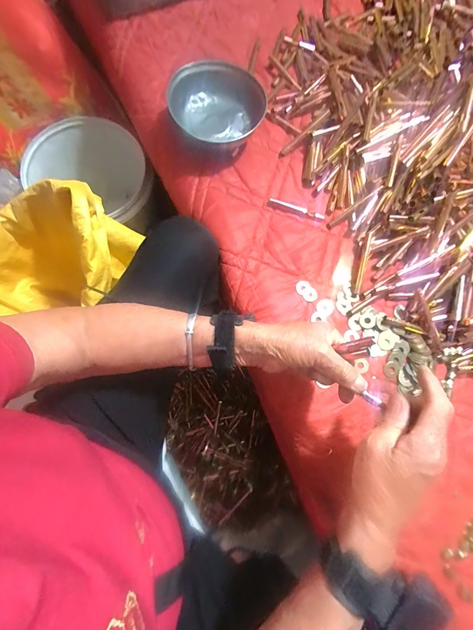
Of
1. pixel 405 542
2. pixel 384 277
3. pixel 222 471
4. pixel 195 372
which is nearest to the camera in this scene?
pixel 405 542

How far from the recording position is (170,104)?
418 millimetres

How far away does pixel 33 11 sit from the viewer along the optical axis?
2.136 ft

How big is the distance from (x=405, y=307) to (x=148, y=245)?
376 millimetres

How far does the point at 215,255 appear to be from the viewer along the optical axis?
0.407 metres

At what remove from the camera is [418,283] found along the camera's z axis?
41.2 centimetres

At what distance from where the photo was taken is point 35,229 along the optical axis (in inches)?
19.91

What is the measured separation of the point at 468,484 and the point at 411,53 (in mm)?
698

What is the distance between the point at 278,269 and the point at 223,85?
31.4 cm

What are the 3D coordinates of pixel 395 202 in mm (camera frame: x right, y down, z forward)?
(236, -167, 425)

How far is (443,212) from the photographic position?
1.315 feet

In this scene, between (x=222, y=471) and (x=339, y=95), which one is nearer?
(x=339, y=95)

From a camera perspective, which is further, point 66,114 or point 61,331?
point 66,114

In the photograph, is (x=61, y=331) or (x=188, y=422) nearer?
(x=61, y=331)

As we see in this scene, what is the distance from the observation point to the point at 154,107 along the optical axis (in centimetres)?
47.4

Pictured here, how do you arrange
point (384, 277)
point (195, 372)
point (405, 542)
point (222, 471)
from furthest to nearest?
point (195, 372), point (222, 471), point (384, 277), point (405, 542)

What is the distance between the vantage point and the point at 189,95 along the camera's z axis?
1.457 feet

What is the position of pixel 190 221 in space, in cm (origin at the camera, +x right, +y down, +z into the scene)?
(-6.0, -12.2, 37.4)

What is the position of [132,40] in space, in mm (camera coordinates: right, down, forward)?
(-187, -496, 517)

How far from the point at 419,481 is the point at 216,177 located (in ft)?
1.453

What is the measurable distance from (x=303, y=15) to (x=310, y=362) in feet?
2.150

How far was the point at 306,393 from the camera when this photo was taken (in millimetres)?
374

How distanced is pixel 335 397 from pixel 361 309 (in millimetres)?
131
